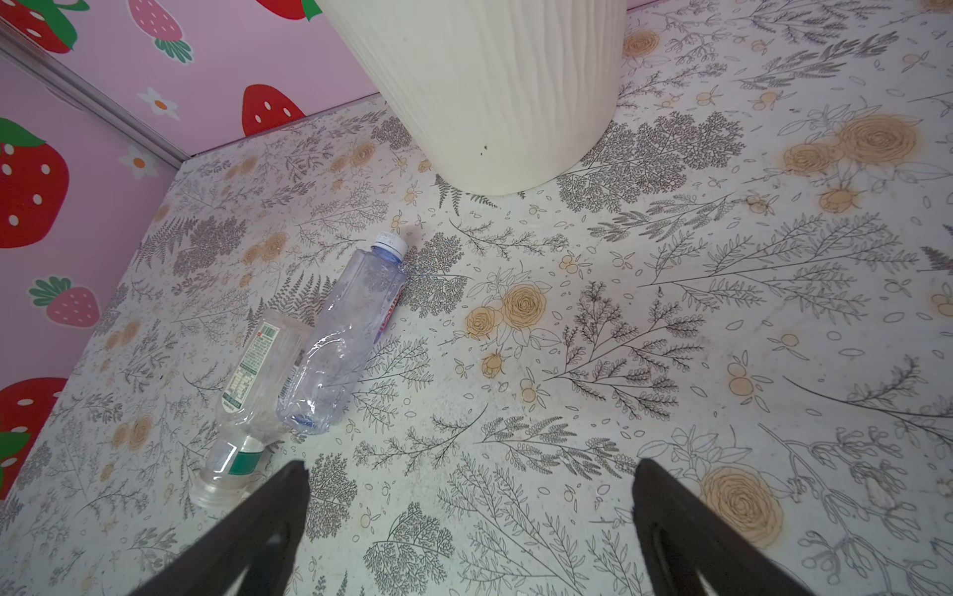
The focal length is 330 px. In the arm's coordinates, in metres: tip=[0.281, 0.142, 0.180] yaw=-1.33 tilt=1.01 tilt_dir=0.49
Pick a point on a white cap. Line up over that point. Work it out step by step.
White cap: pixel (388, 241)
Where the gripper would land: (554, 482)
Error right in the picture ≈ -0.129 m
Error up in the picture ≈ 0.195 m
Picture right, in the arm's axes = (cos(yaw), sin(yaw)) = (cos(-1.33), sin(-1.33)) = (0.238, -0.971)
Picture up, in the arm's axes = (-sin(yaw), cos(yaw)) = (0.971, 0.238)
Move = error right × picture right + error up × picture up = -0.129 × (0.238, -0.971) + 0.195 × (0.971, 0.238) = (0.159, 0.172) m
Goal = tip + move = (0.281, 0.142) + (0.159, 0.172) = (0.440, 0.314) m
Distance to move = √(0.159² + 0.172²) = 0.234 m
Lined up already (within 0.02 m)? 0.234 ≥ 0.02, so no
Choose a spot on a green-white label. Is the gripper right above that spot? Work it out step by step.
Green-white label: pixel (246, 373)
Where the gripper would land: (554, 482)
Error right in the picture ≈ -0.255 m
Error up in the picture ≈ 0.082 m
Picture right, in the arm's axes = (cos(yaw), sin(yaw)) = (cos(-1.33), sin(-1.33)) = (0.238, -0.971)
Picture up, in the arm's axes = (-sin(yaw), cos(yaw)) = (0.971, 0.238)
Move = error right × picture right + error up × picture up = -0.255 × (0.238, -0.971) + 0.082 × (0.971, 0.238) = (0.019, 0.267) m
Goal = tip + move = (0.281, 0.142) + (0.019, 0.267) = (0.300, 0.409) m
Distance to move = √(0.019² + 0.267²) = 0.268 m
Lined up (within 0.02 m)? 0.268 ≥ 0.02, so no
